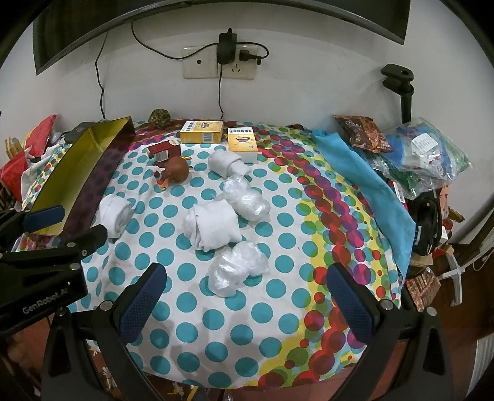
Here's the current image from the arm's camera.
- Pick the farther one: the brown toy animal or the polka-dot cloth at pixel (280,333). Answer in JSON.
- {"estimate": "brown toy animal"}
- would the white towel at pixel (211,223) be more than 10 centimeters across
Answer in JSON.
- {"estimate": false}
- Do you think the blue cloth at pixel (397,226) or the white towel at pixel (211,223) is closer to the camera? Answer in JSON.
- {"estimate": "white towel"}
- Now find how far the polka-dot cloth at pixel (280,333) is from the blue cloth at pixel (397,226). I need it in cm. Round it. Answer in JSON.
- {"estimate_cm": 25}
